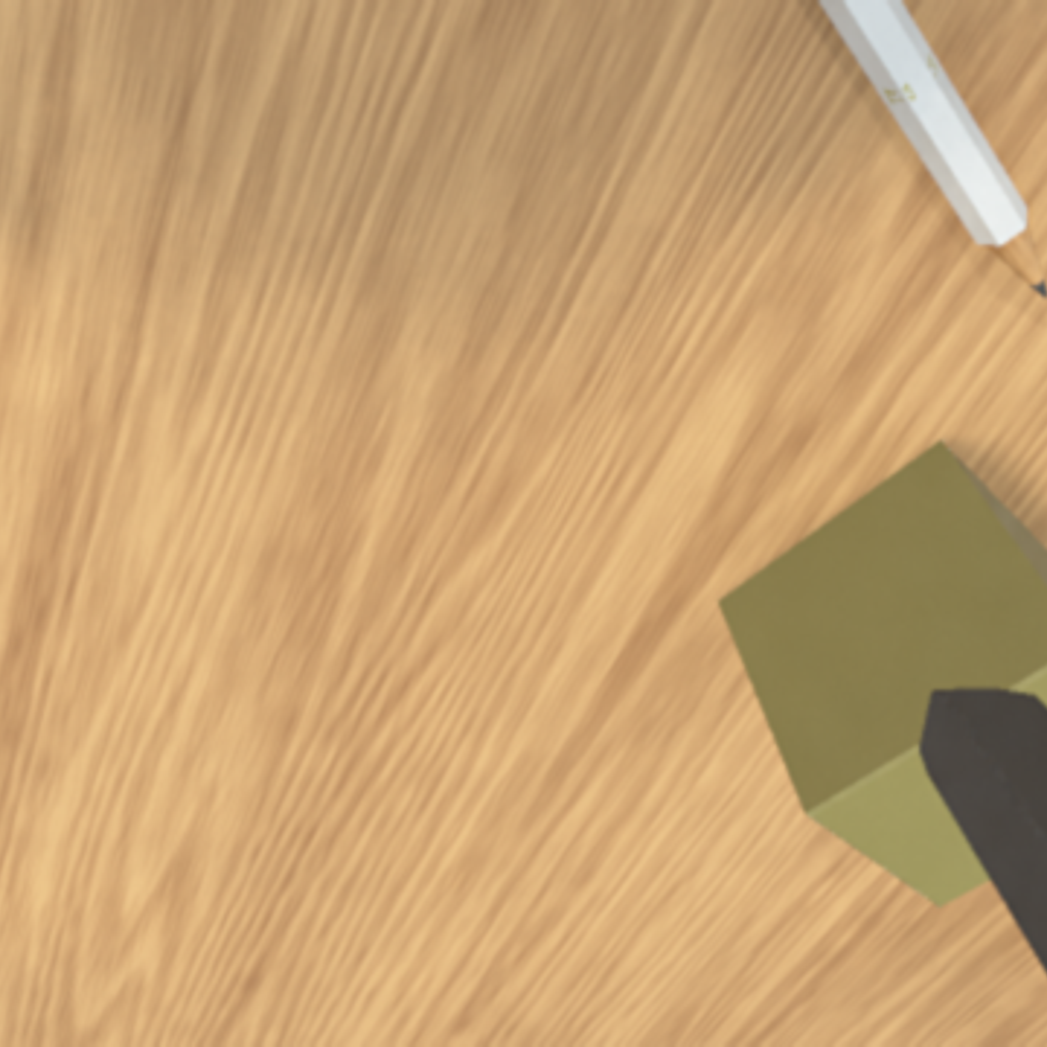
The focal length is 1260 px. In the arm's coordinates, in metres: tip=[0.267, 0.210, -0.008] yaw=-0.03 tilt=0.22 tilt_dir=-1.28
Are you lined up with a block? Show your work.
Block: at (914, 629)
Going straight down, the gripper lands at: (344, 223)
Error right in the picture ~ 0.077 m
Error up in the picture ~ -0.052 m
Picture right, in the arm's axes = (cos(yaw), sin(yaw)) = (cos(-0.03), sin(-0.03)) = (1.000, -0.030)
Picture up, in the arm's axes = (-sin(yaw), cos(yaw)) = (0.030, 1.000)
Move = error right * picture right + error up * picture up = 0.077 * (1.000, -0.030) + (-0.052) * (0.030, 1.000) = (0.075, -0.054) m
Target = tip + move = (0.267, 0.210) + (0.075, -0.054) = (0.342, 0.156) m
Length of the move = sqrt(0.075**2 + (-0.054)**2) = 0.092 m
Lined up (within 0.02 m)? 0.092 >= 0.02, so no
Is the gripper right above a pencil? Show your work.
Pencil: at (940, 129)
Going straight down, the gripper lands at: (344, 223)
Error right in the picture ~ 0.073 m
Error up in the picture ~ 0.012 m
Picture right, in the arm's axes = (cos(yaw), sin(yaw)) = (cos(-0.03), sin(-0.03)) = (1.000, -0.030)
Picture up, in the arm's axes = (-sin(yaw), cos(yaw)) = (0.030, 1.000)
Move = error right * picture right + error up * picture up = 0.073 * (1.000, -0.030) + 0.012 * (0.030, 1.000) = (0.073, 0.010) m
Target = tip + move = (0.267, 0.210) + (0.073, 0.010) = (0.340, 0.220) m
Length of the move = sqrt(0.073**2 + 0.010**2) = 0.074 m
Lined up (within 0.02 m)? 0.074 >= 0.02, so no
